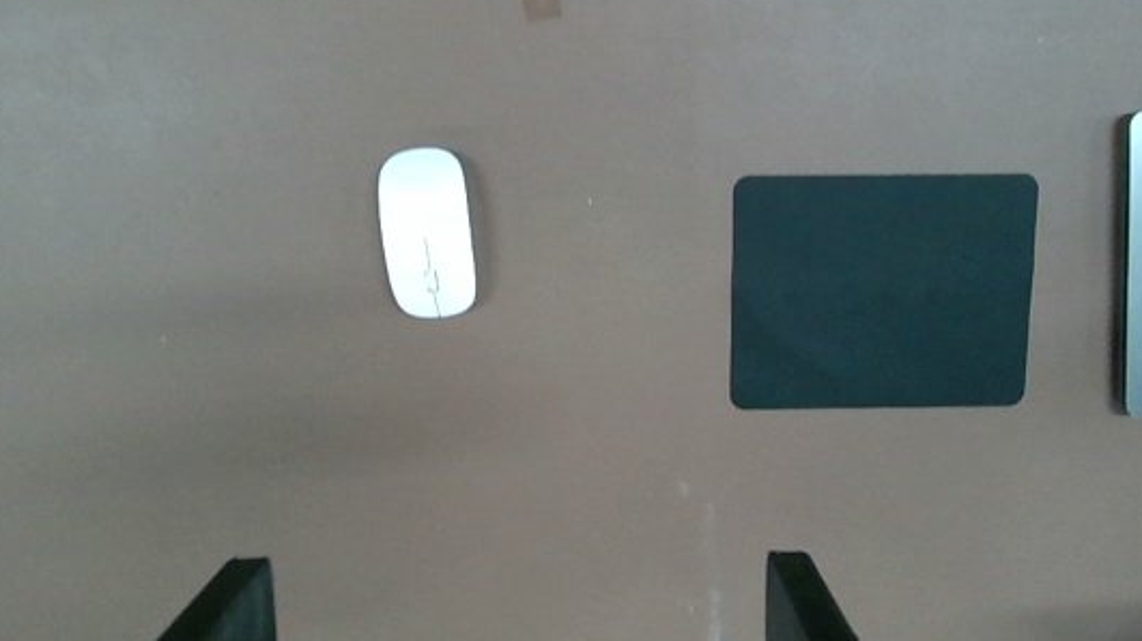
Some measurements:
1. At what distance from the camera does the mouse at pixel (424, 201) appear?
Roughly 54.9 centimeters from the viewpoint.
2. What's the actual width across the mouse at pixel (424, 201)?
roughly 5.8 centimeters
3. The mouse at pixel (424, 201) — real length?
I'd guess 11.3 centimeters.
